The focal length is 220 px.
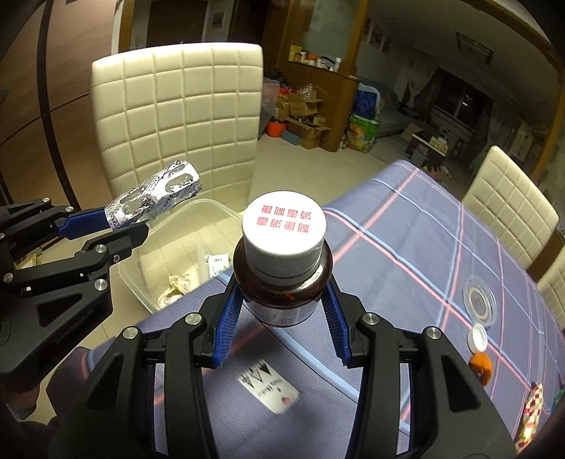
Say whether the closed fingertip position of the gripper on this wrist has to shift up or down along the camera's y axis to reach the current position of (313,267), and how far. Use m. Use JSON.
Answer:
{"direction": "up", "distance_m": 0.022}

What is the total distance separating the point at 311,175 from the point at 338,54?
1.58m

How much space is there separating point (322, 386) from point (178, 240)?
50.2 centimetres

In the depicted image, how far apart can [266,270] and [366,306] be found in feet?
0.53

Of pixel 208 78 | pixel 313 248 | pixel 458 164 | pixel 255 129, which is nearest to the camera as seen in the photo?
pixel 313 248

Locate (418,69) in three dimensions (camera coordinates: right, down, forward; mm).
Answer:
(3460, -3990, 3591)

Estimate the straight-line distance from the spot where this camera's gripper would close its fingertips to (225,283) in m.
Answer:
0.08

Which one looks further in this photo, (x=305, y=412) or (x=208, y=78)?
(x=208, y=78)

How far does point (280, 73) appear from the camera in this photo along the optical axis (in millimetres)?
2067

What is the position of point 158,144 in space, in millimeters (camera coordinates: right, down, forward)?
(-256, -171, 379)

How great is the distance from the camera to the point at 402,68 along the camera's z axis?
386.8 cm

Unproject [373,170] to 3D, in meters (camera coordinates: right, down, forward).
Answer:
(0.999, -0.618, 2.182)

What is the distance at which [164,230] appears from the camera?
0.42m

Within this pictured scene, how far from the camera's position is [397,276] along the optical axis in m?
0.23

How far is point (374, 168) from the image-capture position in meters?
2.22

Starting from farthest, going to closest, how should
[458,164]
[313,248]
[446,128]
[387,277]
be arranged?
1. [446,128]
2. [458,164]
3. [387,277]
4. [313,248]

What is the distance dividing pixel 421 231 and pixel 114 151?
56.3cm

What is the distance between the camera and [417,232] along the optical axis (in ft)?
0.97

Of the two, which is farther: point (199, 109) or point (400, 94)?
point (400, 94)

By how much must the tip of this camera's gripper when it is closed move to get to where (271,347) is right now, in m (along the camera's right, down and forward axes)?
(-0.009, 0.060, 0.025)

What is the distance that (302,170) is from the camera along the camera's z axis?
1.85m

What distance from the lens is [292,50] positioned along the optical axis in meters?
1.89

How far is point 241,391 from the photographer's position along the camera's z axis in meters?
0.12

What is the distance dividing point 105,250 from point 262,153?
2.00 metres

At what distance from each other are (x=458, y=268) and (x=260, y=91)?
54.8 cm

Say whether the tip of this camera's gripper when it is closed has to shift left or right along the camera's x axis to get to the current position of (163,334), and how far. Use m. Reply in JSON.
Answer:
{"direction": "left", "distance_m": 0.048}

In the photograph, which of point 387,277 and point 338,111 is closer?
point 387,277
